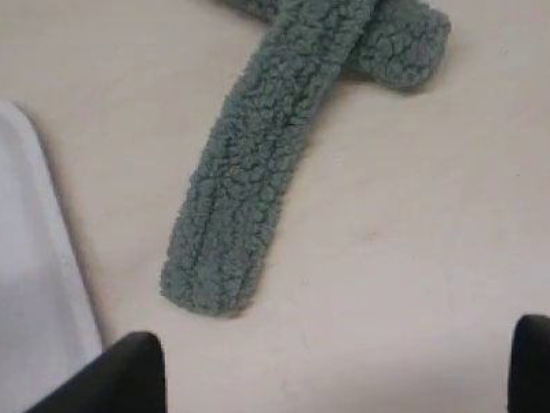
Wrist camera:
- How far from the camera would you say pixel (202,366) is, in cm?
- ~25.5 cm
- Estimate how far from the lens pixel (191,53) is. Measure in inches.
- ~11.4 in
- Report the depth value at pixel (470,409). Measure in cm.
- ~23.4 cm
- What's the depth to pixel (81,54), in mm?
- ~300 mm
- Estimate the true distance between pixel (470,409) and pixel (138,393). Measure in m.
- ~0.164 m
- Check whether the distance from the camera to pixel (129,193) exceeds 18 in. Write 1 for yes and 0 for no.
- 0
